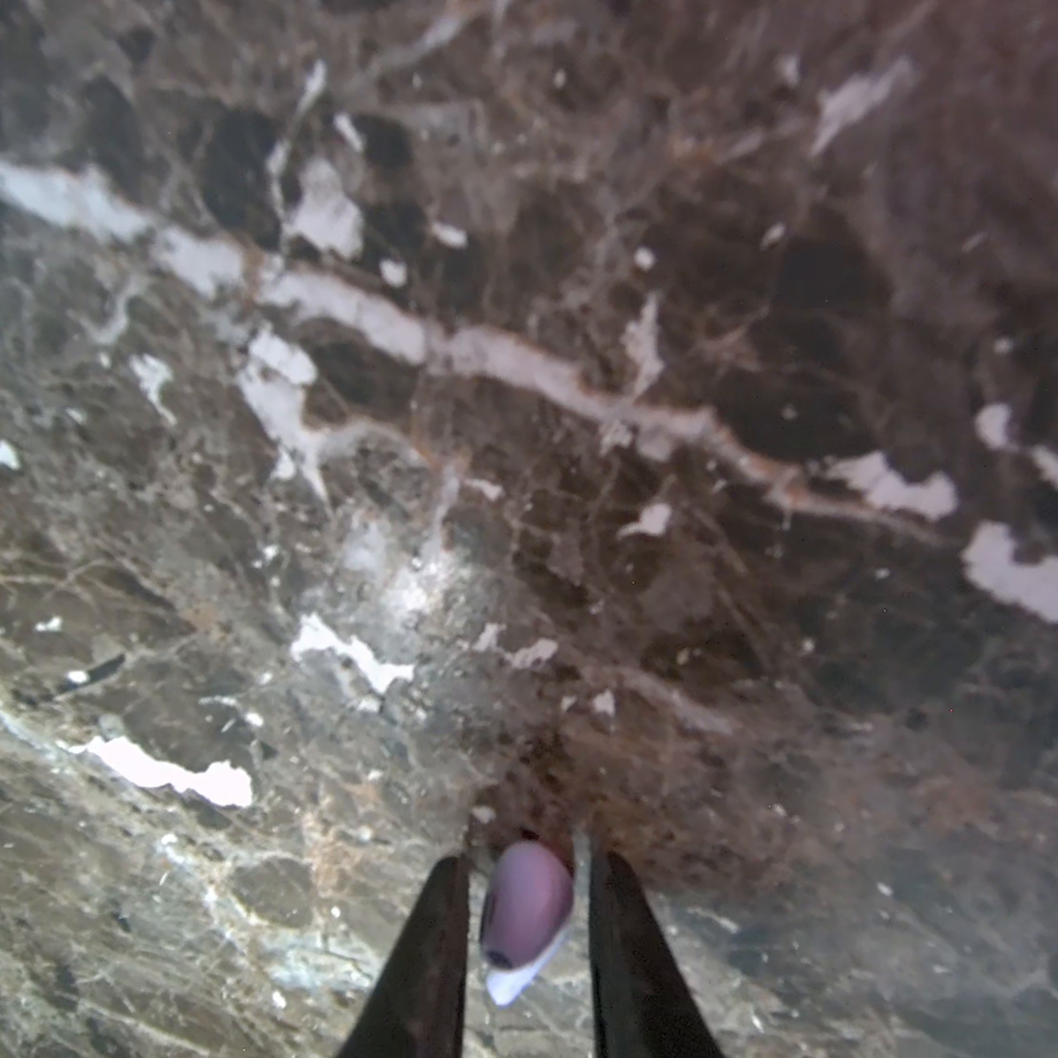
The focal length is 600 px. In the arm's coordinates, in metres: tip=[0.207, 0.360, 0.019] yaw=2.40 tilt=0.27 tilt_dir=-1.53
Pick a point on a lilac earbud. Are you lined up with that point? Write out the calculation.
Lilac earbud: at (528, 901)
Where the gripper would land: (517, 887)
Offset right in the picture ≈ 0.002 m
Offset up in the picture ≈ 0.001 m
Picture right, in the arm's axes = (cos(yaw), sin(yaw)) = (cos(2.40), sin(2.40)) = (-0.737, 0.675)
Picture up, in the arm's axes = (-sin(yaw), cos(yaw)) = (-0.675, -0.737)
Move = offset right × picture right + offset up × picture up = 0.002 × (-0.737, 0.675) + 0.001 × (-0.675, -0.737) = (-0.002, 0.001) m
New position = tip + move = (0.207, 0.360) + (-0.002, 0.001) = (0.205, 0.361) m
Length of the move = √((-0.002)² + 0.001²) = 0.002 m
Lined up (within 0.02 m)? 0.002 < 0.02, so yes
